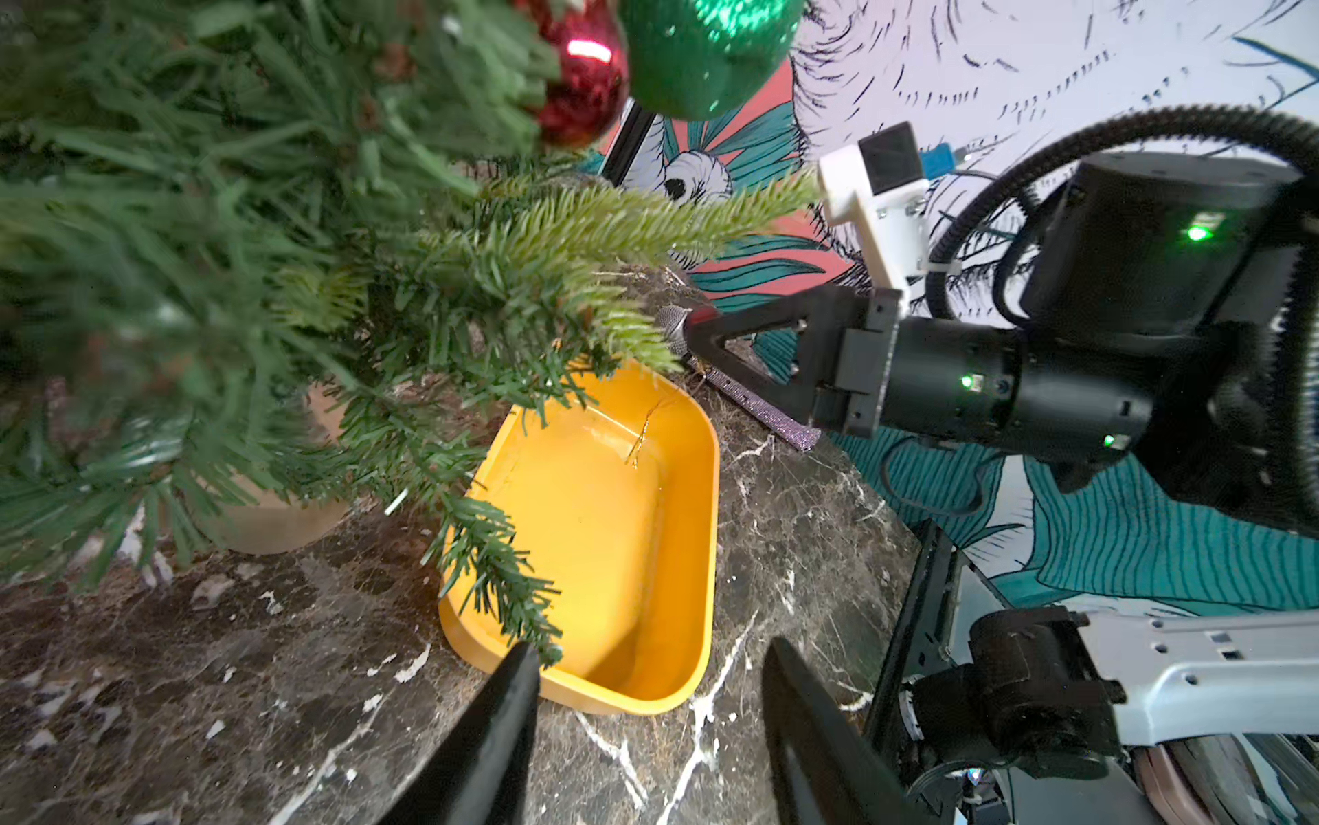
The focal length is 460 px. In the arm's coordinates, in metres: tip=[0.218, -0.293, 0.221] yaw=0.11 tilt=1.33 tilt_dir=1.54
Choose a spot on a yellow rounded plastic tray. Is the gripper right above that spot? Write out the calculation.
Yellow rounded plastic tray: pixel (602, 485)
Where the gripper would land: (421, 816)
Gap right in the image ≈ 0.072 m
Gap up in the image ≈ 0.203 m
Image right, in the arm's axes = (cos(yaw), sin(yaw)) = (cos(0.11), sin(0.11)) = (0.994, 0.110)
Image up, in the arm's axes = (-sin(yaw), cos(yaw)) = (-0.110, 0.994)
Move = gap right * image right + gap up * image up = 0.072 * (0.994, 0.110) + 0.203 * (-0.110, 0.994) = (0.049, 0.210) m
Target = tip + move = (0.218, -0.293) + (0.049, 0.210) = (0.267, -0.083) m
Length of the move = sqrt(0.049^2 + 0.210^2) = 0.216 m
Lined up (within 0.02 m)? 0.216 >= 0.02, so no
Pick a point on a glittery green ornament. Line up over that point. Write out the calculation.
Glittery green ornament: pixel (707, 49)
Where the gripper would land: (421, 816)
Gap right in the image ≈ -0.032 m, ignoring height (the point only appears right of the landing spot because of the viewpoint)
Gap up in the image ≈ 0.095 m
Image right, in the arm's axes = (cos(yaw), sin(yaw)) = (cos(0.11), sin(0.11)) = (0.994, 0.110)
Image up, in the arm's axes = (-sin(yaw), cos(yaw)) = (-0.110, 0.994)
Move = gap right * image right + gap up * image up = -0.032 * (0.994, 0.110) + 0.095 * (-0.110, 0.994) = (-0.042, 0.091) m
Target = tip + move = (0.218, -0.293) + (-0.042, 0.091) = (0.176, -0.202) m
Length of the move = sqrt((-0.042)^2 + 0.091^2) = 0.100 m
Lined up before moving (within 0.02 m)? 0.100 >= 0.02, so no
